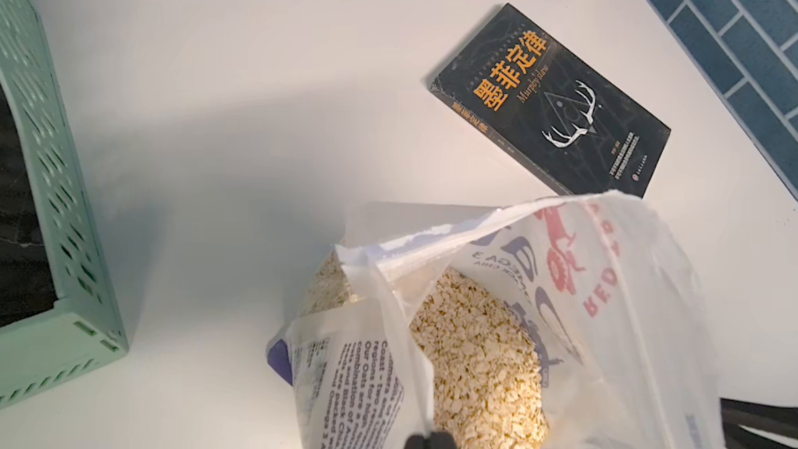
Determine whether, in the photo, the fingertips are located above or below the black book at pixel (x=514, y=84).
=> The fingertips appear below the black book at pixel (x=514, y=84) in the photo.
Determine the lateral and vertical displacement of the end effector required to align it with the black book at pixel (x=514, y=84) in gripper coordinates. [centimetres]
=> To line the gripper up with the black book at pixel (x=514, y=84) in its own frame, it should move 8.0 cm to the right and 3.3 cm down.
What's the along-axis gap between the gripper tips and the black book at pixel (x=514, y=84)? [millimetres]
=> 360 mm.
